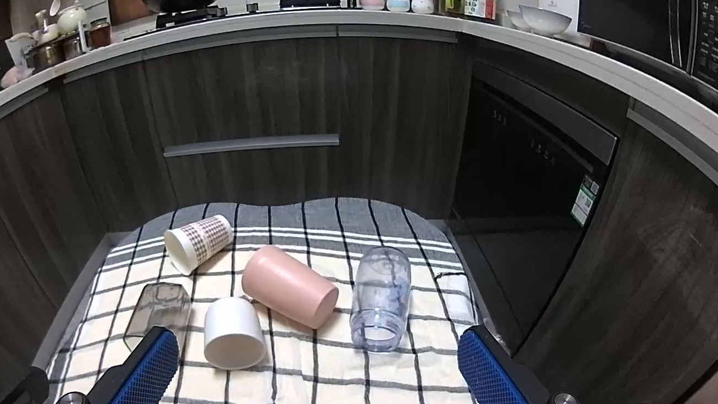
The way the pink cup at (290, 285) must go, vertically in the frame, to land at the dishwasher is up.
If the pink cup at (290, 285) were picked up and set down at the dishwasher, it would have traveled across the image to the right.
With the dishwasher as reference, camera depth of the pink cup at (290, 285): closer.
Moving the patterned paper cup at (199, 241) over to the dishwasher requires a horizontal shift in the frame to the right.
To be horizontally centred in the photo, the white cup at (233, 332) would need to move right.
